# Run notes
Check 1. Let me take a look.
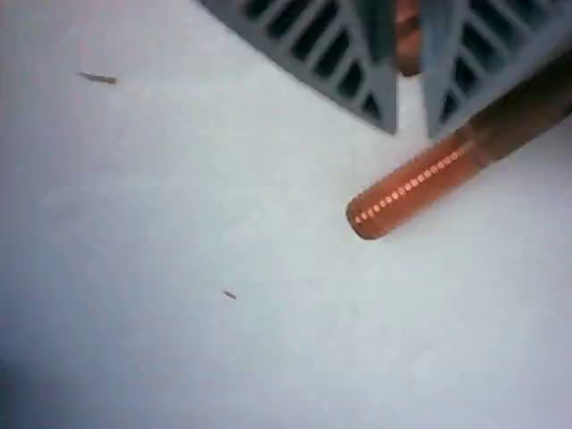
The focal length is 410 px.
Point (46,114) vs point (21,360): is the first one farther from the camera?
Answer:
Yes
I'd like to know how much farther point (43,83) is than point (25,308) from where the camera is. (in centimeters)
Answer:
3
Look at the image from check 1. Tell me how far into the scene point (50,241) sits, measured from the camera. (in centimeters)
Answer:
17
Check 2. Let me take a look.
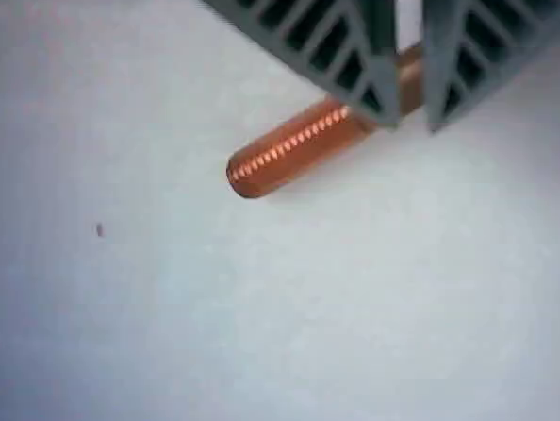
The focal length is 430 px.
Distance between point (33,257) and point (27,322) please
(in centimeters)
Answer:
2
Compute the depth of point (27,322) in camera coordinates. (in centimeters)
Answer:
15
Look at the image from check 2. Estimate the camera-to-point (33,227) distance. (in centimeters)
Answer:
16
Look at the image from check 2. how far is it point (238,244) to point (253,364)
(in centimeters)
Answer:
5
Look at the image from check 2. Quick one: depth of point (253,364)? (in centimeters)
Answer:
16
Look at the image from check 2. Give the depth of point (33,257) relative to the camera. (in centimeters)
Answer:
15
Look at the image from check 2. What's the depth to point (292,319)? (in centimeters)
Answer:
17
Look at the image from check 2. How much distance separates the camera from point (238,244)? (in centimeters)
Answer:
17
